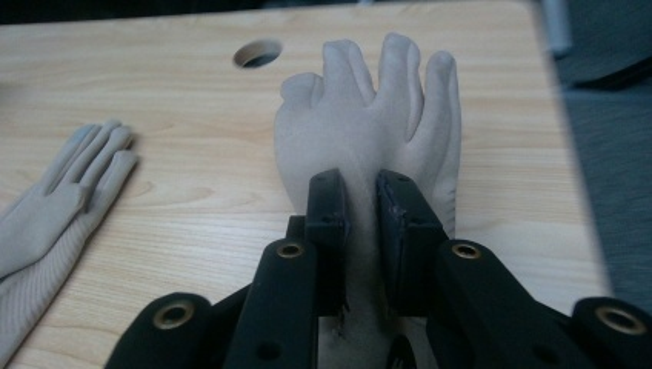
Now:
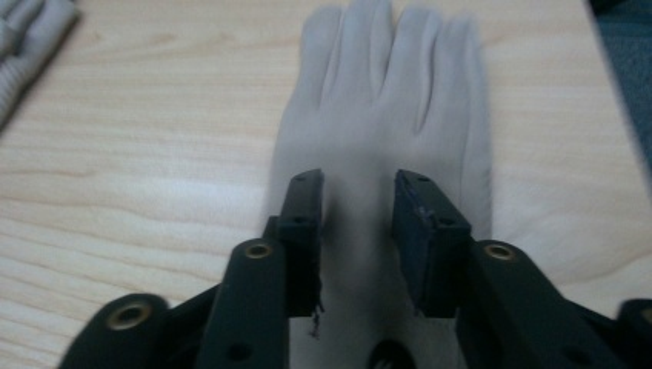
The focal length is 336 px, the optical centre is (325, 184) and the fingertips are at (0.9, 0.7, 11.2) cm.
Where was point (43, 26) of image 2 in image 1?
[109, 180]
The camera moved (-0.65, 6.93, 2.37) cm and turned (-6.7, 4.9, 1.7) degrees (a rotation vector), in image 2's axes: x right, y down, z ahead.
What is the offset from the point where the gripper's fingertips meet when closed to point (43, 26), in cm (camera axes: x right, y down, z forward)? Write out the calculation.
In image 1: (109, 180)
Lens distortion: small
With the camera's turn undone = (109, 180) rotated by (6.7, -4.9, -1.7) degrees = (63, 146)
Disparity in y = 146 - 26 = 120 px
Pixels from centre = 146 - 184 = -38 px
Depth = (focal length * move down - pixels from centre * move ahead) / disparity = (336 * 6.93 - (-38) * 2.37) / 120 = (2328.48 - (-90.06)) / 120 = 2418.54 / 120 = 20.2 cm
Right of the camera: about -17.1 cm
Down from the camera: about -9.6 cm
Offset = (right, down, depth) - fingertips = (-17.1, -9.6, 20.2) - (0.9, 0.7, 11.2) = (-18.0, -10.3, 9.0) cm
Between the fingers? no
